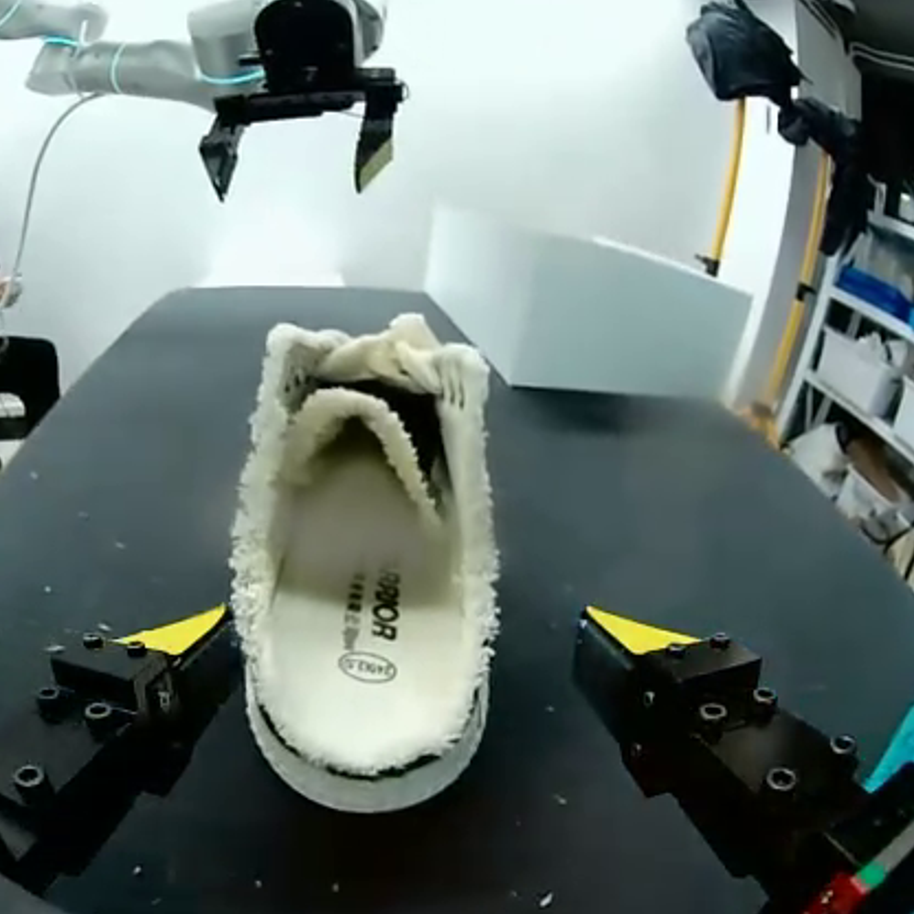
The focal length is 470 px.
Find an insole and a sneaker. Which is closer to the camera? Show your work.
Insole: pixel (372, 658), depth ≈ 12.8 cm
Sneaker: pixel (361, 528), depth ≈ 16.4 cm
Comparison: 12.8 < 16.4
Closer: insole
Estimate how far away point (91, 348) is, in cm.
139.5
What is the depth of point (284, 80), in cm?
24.1
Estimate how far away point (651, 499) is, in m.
0.278
